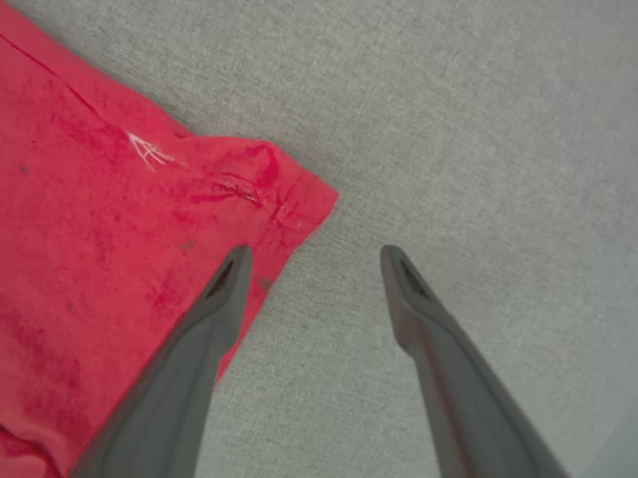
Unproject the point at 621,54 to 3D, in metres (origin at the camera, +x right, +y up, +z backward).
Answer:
(0.173, 0.106, -0.179)

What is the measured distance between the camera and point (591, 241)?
0.637 feet

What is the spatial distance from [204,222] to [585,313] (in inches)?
9.25

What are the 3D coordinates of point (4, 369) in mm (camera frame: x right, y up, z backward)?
(-143, -59, -137)

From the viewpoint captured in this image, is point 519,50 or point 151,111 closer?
point 151,111

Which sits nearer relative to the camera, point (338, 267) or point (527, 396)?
point (338, 267)

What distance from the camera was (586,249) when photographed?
19.4 cm

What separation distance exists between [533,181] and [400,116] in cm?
8.6

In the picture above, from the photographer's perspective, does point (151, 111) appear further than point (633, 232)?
No

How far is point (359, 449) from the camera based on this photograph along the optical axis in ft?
0.638

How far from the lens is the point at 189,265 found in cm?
14.6

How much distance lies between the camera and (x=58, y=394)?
0.476ft

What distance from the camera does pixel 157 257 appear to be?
0.471 feet

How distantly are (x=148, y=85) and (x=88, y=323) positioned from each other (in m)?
0.110

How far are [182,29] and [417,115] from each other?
0.111 meters

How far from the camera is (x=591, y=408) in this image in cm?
22.6

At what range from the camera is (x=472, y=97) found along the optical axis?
0.531 ft

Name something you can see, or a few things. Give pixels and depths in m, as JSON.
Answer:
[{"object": "bare grey counter", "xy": [484, 133], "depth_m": 0.166}, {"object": "red garment", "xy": [52, 232], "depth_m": 0.134}]
